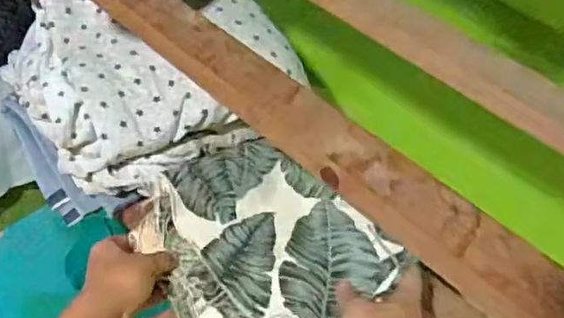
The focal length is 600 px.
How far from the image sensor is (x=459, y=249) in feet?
1.082

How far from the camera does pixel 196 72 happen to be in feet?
1.255

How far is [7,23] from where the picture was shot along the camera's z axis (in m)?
0.638

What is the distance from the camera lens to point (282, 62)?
22.47 inches

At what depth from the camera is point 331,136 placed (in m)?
0.361

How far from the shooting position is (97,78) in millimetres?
515

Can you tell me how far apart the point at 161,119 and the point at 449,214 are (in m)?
0.280

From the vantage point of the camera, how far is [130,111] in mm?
517

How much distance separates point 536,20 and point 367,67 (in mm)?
233

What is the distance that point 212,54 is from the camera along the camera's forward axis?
38.7cm

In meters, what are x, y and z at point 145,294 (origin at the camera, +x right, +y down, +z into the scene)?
(-0.107, 0.105, 0.460)

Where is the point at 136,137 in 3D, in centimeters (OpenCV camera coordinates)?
(-13.0, -1.8, 52.0)

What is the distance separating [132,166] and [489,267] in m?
0.323

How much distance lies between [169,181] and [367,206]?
0.794ft

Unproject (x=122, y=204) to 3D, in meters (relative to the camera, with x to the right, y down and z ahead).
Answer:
(-0.159, 0.046, 0.579)

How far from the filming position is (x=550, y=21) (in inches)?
24.73
